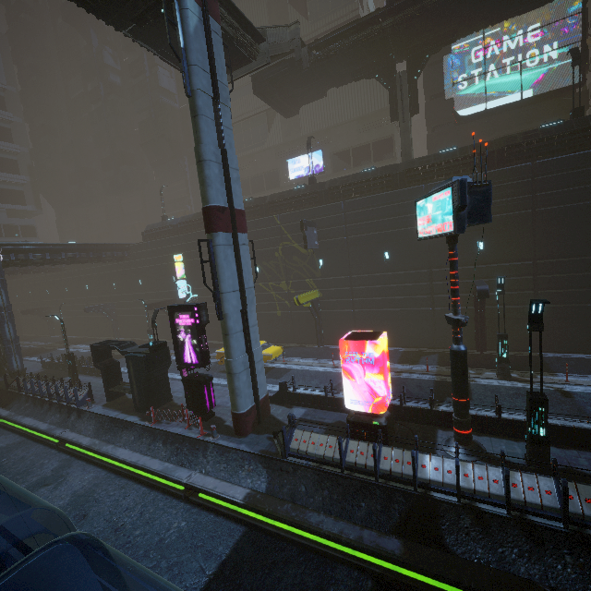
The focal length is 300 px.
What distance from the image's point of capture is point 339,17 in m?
35.6

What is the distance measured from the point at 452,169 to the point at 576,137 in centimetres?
644

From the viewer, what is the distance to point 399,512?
30.3ft

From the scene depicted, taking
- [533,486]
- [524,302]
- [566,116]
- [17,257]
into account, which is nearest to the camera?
[533,486]

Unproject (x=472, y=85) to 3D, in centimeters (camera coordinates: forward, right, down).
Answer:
(2695, 1613, -1916)

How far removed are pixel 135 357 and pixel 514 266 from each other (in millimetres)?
23762

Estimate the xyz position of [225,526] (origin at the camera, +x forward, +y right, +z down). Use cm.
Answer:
(1006, -237, 788)

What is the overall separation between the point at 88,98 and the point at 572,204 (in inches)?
3110

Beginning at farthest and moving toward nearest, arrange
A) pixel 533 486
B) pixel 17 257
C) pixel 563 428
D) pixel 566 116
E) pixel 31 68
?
pixel 31 68
pixel 17 257
pixel 566 116
pixel 563 428
pixel 533 486

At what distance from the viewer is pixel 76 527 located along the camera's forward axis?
10.7m

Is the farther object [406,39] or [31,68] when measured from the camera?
[31,68]

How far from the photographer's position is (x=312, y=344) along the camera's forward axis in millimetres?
26703

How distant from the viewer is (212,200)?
478 inches

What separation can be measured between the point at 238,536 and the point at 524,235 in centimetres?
2205

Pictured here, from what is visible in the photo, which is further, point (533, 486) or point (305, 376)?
point (305, 376)

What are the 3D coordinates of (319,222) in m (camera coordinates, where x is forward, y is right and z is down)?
(24.72, 1.97, -6.14)

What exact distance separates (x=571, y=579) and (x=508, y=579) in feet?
5.53

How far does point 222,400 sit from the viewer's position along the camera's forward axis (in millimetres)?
17391

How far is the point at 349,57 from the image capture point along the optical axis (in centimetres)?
2359

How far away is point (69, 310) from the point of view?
45875mm

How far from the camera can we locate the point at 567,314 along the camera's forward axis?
18156 millimetres

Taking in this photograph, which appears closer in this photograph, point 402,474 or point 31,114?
point 402,474

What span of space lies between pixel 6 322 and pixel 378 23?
127ft
